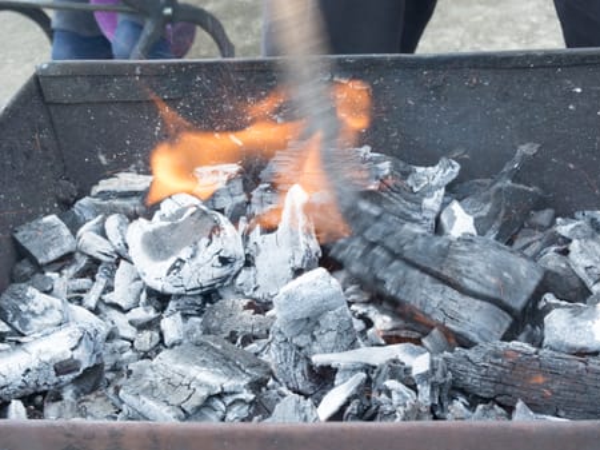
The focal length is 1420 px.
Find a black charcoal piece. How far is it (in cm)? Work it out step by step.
Pixel: (184, 247)
Edges: (127, 241), (243, 254)
Apparent size = √((243 - 127)² + (254 - 241)²) = 117 px
True size ≈ 7.0 cm
Depth = focal length × true size / apparent size = 1420 × 7.0 / 117 = 85.0 cm
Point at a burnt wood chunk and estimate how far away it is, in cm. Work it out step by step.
Pixel: (46, 239)
Edges: (12, 234), (76, 243)
Apparent size = √((76 - 12)² + (243 - 234)²) = 65 px
True size ≈ 4.0 cm
Depth = focal length × true size / apparent size = 1420 × 4.0 / 65 = 87.4 cm
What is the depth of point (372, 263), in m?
0.829
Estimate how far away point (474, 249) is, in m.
0.814
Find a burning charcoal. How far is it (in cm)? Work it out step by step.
Pixel: (190, 378)
Edges: (119, 395), (264, 362)
Apparent size = √((264 - 119)² + (395 - 362)²) = 149 px
True size ≈ 8.0 cm
Depth = focal length × true size / apparent size = 1420 × 8.0 / 149 = 76.2 cm
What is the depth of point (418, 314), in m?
0.796
